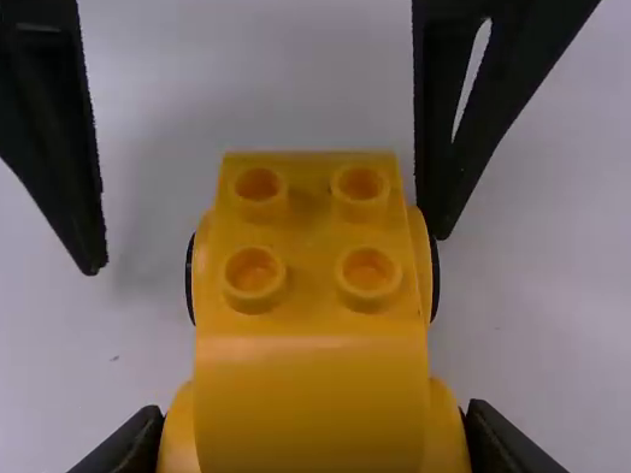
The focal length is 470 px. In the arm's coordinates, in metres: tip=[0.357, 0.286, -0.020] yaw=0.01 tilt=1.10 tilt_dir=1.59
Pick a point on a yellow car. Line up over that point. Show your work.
Yellow car: at (308, 386)
Spot straight below the gripper: (316, 432)
Gap right in the image ≈ 0.000 m
Gap up in the image ≈ -0.003 m
Image right, in the arm's axes = (cos(yaw), sin(yaw)) = (cos(0.01), sin(0.01)) = (1.000, 0.010)
Image up, in the arm's axes = (-sin(yaw), cos(yaw)) = (-0.010, 1.000)
Move = gap right × image right + gap up × image up = 0.000 × (1.000, 0.010) + (-0.003) × (-0.010, 1.000) = (0.000, -0.003) m
Target = tip + move = (0.357, 0.286) + (0.000, -0.003) = (0.357, 0.283) m
Distance to move = √(0.000² + (-0.003)²) = 0.003 m
Lined up already (within 0.02 m)? 0.003 < 0.02, so yes
